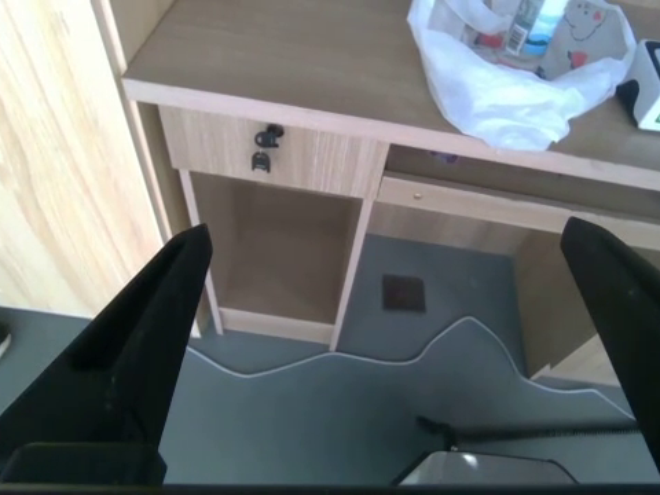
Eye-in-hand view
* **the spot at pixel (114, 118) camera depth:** 57.1 centimeters
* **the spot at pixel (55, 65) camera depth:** 52.3 centimeters
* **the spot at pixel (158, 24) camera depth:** 59.6 centimeters
